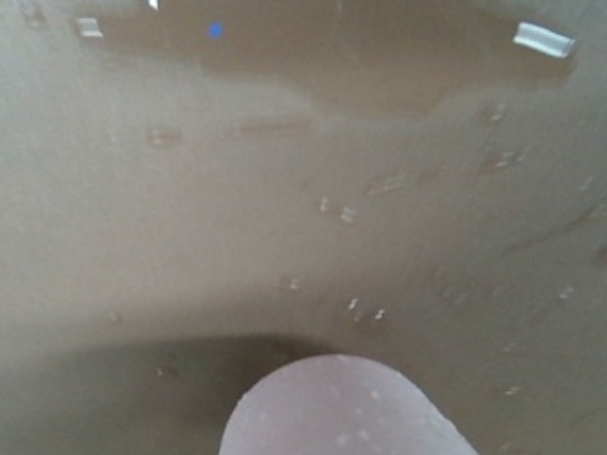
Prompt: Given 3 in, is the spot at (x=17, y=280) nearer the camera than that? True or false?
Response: false

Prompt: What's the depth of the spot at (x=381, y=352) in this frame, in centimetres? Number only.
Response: 20.0

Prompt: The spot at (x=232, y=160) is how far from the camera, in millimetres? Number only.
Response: 181

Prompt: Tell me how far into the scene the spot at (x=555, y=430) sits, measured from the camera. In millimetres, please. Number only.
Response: 213

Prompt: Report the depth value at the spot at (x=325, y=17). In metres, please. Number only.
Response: 0.174

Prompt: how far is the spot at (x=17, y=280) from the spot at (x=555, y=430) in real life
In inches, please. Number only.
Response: 6.4

